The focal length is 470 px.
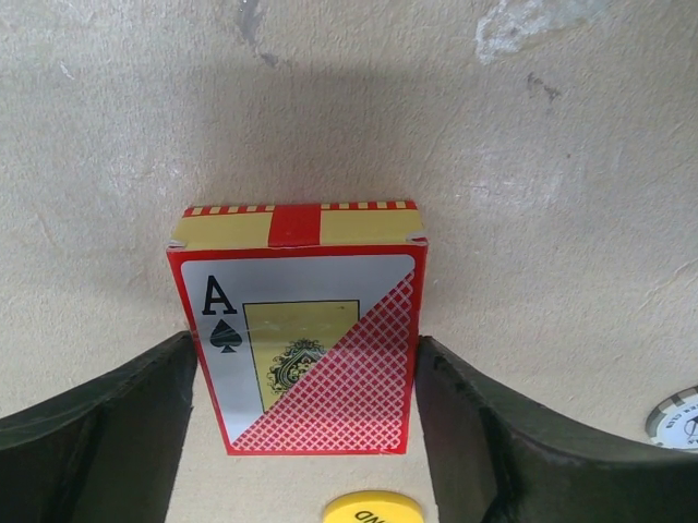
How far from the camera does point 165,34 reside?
106mm

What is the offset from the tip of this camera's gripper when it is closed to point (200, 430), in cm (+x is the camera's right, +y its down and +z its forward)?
(-4.8, 4.5, 4.4)

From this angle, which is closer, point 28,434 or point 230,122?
point 28,434

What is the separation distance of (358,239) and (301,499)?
0.17m

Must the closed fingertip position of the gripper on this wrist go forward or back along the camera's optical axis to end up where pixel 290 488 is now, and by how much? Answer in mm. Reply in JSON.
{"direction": "forward", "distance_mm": 71}

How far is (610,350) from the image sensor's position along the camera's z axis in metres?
0.17

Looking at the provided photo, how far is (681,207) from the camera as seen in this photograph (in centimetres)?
13.5

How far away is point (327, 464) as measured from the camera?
0.678 ft

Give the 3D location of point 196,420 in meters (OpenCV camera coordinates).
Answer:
(-0.062, 0.065, 0.187)

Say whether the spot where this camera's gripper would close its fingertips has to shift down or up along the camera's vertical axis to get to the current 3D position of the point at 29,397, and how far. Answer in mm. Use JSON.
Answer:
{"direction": "down", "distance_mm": 28}

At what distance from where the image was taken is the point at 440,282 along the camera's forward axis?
149 mm

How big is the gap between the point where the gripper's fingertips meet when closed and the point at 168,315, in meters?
0.05

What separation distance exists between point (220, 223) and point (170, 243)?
0.01 m

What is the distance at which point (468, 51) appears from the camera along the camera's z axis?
110mm

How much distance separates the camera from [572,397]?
18.2cm

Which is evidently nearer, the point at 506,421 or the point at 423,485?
the point at 506,421

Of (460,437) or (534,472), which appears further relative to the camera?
(460,437)

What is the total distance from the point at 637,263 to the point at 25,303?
0.20 metres

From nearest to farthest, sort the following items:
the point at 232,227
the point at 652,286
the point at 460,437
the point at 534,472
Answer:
the point at 534,472, the point at 460,437, the point at 232,227, the point at 652,286

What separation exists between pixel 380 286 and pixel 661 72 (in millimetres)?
84

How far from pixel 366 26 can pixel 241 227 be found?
2.22 inches

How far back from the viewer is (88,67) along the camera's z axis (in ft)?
0.36

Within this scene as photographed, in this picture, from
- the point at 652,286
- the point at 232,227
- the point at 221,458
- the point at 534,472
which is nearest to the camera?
the point at 534,472

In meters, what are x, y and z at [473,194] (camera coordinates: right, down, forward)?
(0.034, -0.019, 0.131)

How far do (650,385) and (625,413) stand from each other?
1.7cm

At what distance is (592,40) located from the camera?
109 millimetres

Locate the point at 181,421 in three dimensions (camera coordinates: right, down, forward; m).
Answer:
(-0.047, 0.045, 0.128)
